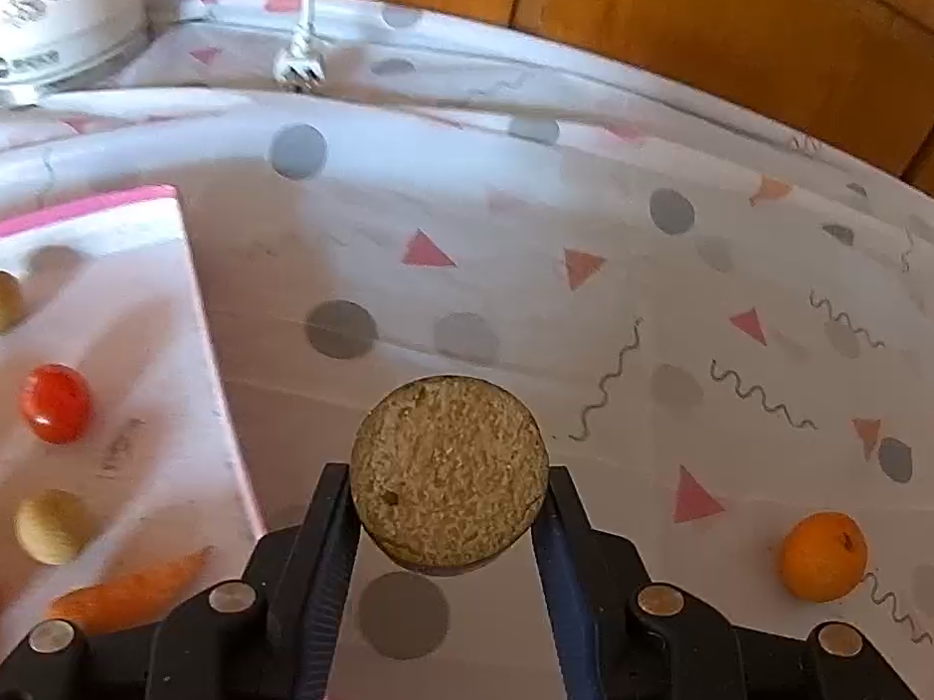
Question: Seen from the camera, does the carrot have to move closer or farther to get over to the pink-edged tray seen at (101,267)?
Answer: farther

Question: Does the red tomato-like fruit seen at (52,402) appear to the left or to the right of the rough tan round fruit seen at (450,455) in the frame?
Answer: left

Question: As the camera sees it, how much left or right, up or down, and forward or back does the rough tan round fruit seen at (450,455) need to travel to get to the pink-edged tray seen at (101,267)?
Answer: left by 16.0cm; up by 4.7cm; forward by 15.4cm

